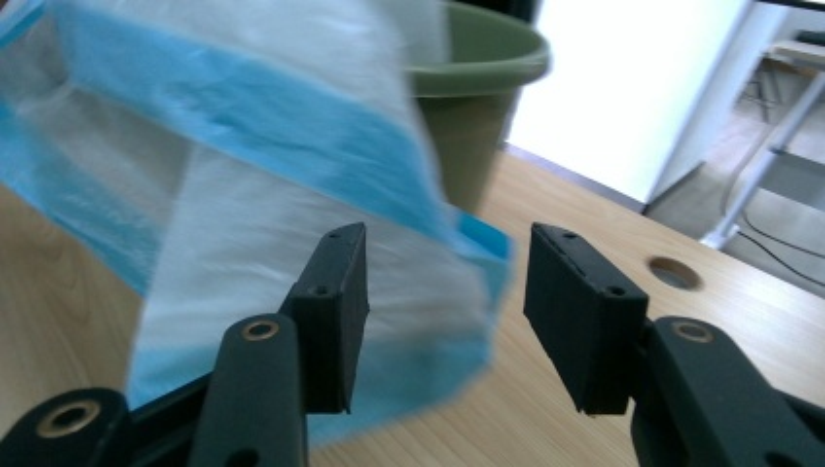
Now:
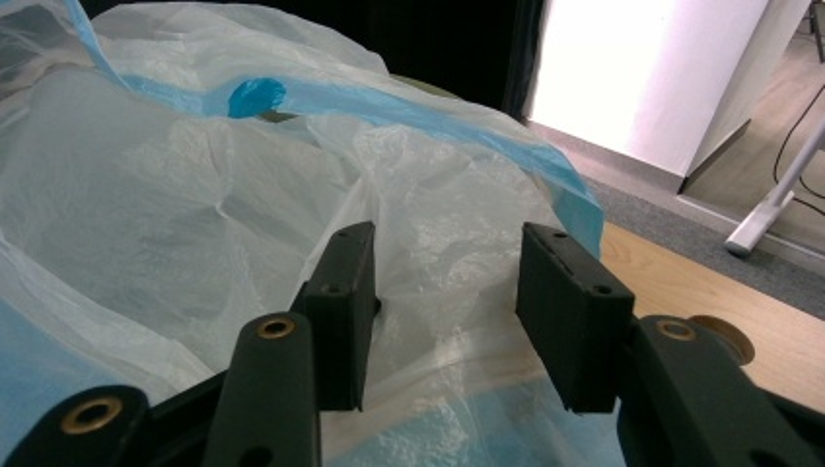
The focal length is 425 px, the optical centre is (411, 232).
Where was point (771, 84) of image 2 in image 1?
[722, 135]
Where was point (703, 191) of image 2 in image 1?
[661, 219]
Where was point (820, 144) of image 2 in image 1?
[761, 184]
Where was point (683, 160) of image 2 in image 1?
[645, 187]
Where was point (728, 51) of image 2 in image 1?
[687, 92]
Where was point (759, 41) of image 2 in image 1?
[713, 88]
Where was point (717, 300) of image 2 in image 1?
[673, 248]
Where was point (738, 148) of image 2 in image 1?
[693, 186]
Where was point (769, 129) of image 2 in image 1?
[720, 172]
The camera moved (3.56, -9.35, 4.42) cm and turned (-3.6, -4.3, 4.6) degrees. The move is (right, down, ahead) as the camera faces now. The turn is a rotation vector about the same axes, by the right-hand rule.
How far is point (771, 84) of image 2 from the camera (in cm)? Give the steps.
Same point in image 1: (722, 135)
Lens distortion: small
With the camera's turn undone = (722, 135) rotated by (3.6, 4.3, -4.6) degrees = (770, 71)
Parallax in y = 71 − 84 = -13 px
Pixels from centre = 71 − 232 = -161 px
Depth = (focal length × move down − pixels from centre × move ahead) / parallax = (425 × (-9.35) − (-161) × 4.42) / (-13) = (-3973.75 − (-711.62)) / (-13) = -3262.13 / (-13) = 250.9 cm
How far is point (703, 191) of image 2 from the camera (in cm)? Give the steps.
Same point in image 1: (661, 219)
Lens distortion: small
With the camera's turn undone = (661, 219) rotated by (3.6, 4.3, -4.6) degrees = (704, 168)
Parallax in y = 168 − 191 = -23 px
Pixels from centre = 168 − 232 = -64 px
Depth = (focal length × move down − pixels from centre × move ahead) / parallax = (425 × (-9.35) − (-64) × 4.42) / (-23) = (-3973.75 − (-282.88)) / (-23) = -3690.87 / (-23) = 160.5 cm
